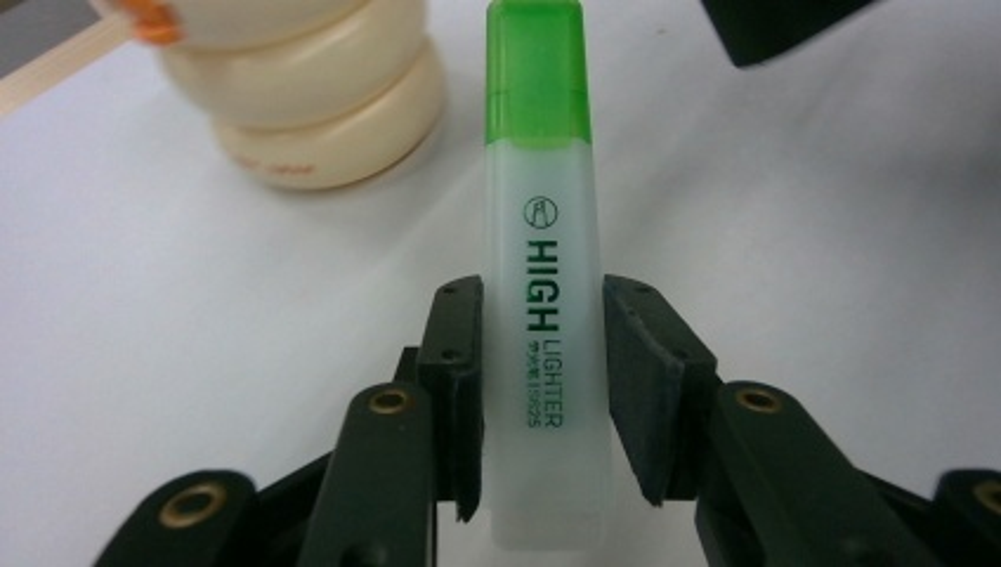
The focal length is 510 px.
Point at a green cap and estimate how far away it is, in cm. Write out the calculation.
Position in the image: (537, 64)
Edge pixels: (487, 73), (584, 73)
Apparent size = 584 - 487 = 97 px
Real size ≈ 2.0 cm
Distance = focal length × real size / apparent size = 510 × 2.0 / 97 = 10.5 cm
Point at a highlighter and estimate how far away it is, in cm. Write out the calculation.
Position in the image: (546, 450)
Edge pixels: (485, 275), (600, 275)
Apparent size = 600 - 485 = 115 px
Real size ≈ 2.1 cm
Distance = focal length × real size / apparent size = 510 × 2.1 / 115 = 9.3 cm
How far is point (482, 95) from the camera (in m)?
0.249
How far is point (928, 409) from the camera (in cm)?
14.6
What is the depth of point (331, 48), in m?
0.165
